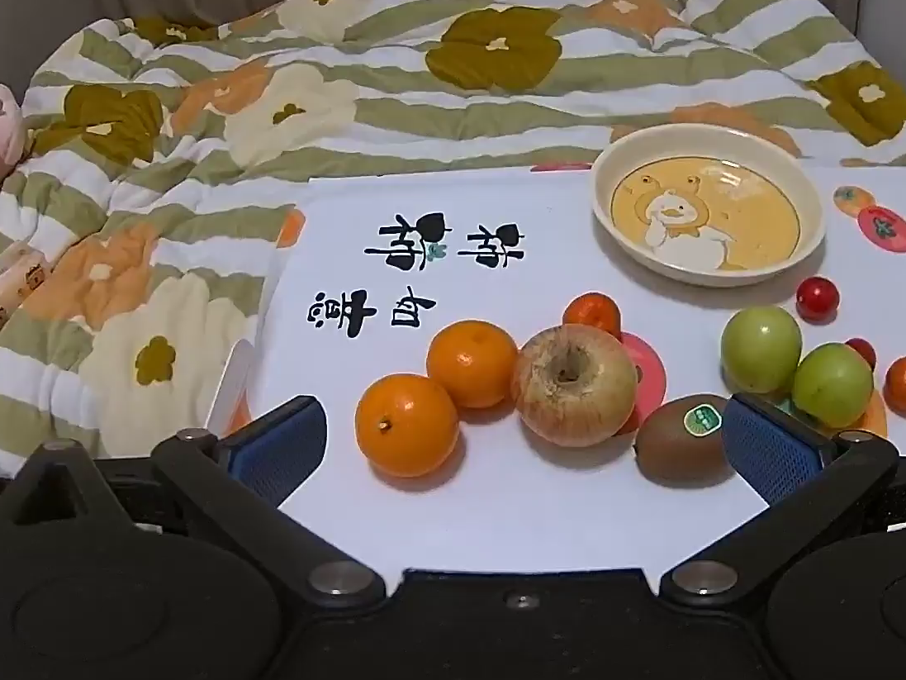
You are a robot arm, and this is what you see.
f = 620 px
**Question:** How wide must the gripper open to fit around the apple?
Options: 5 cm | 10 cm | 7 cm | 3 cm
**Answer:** 7 cm

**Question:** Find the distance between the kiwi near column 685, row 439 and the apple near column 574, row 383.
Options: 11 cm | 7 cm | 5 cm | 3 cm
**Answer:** 7 cm

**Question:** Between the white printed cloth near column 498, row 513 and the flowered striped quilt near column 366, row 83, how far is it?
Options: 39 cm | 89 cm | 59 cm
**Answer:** 89 cm

